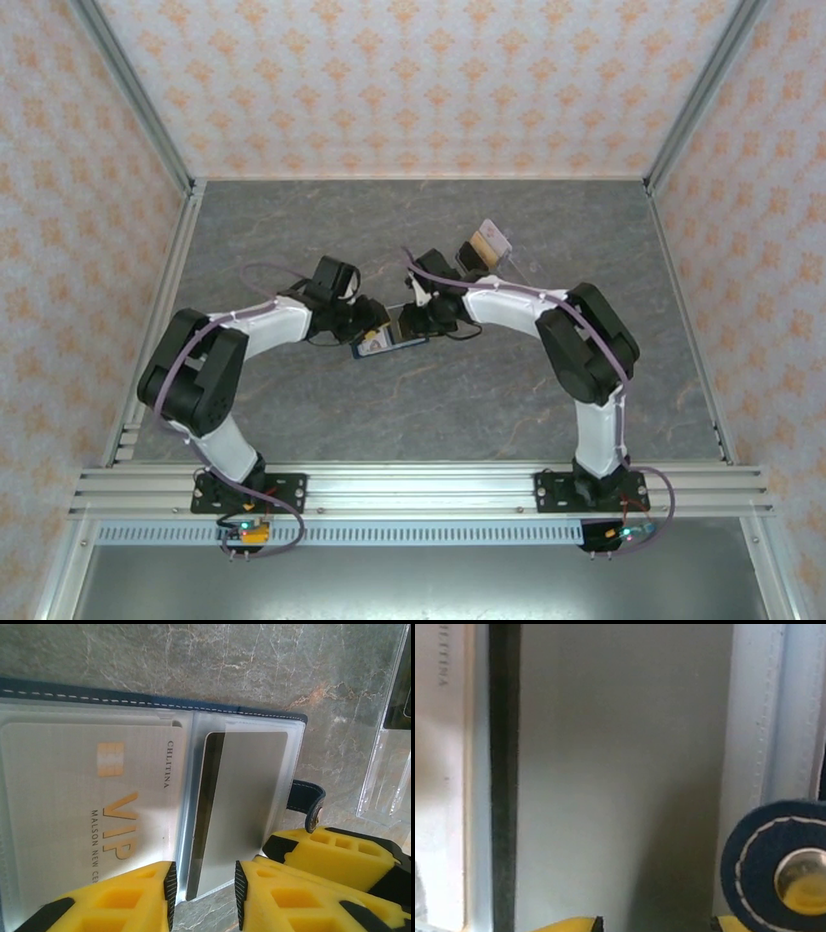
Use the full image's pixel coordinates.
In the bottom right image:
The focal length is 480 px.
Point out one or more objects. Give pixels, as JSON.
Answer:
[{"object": "clear sleeves", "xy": [802, 691]}]

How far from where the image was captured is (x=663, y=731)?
0.298 feet

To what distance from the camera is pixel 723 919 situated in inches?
3.41

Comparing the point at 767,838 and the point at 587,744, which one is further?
the point at 587,744

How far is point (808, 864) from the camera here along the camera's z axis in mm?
63

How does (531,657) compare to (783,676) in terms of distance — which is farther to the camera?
(531,657)

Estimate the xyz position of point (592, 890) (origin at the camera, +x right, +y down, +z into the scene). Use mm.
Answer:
(-6, 24, 104)

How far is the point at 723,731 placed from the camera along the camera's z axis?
86mm

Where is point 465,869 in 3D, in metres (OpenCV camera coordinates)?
(-0.038, 0.023, 0.121)

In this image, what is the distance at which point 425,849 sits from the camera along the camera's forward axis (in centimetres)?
12.6

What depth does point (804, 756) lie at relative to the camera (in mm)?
81

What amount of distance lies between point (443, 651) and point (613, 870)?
6.4cm

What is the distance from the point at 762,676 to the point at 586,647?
0.118ft

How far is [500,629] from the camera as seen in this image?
0.343 ft

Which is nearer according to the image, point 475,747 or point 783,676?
point 783,676

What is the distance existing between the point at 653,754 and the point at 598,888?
0.105ft

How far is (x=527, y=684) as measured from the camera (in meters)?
0.103

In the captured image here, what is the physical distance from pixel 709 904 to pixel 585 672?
0.052 metres
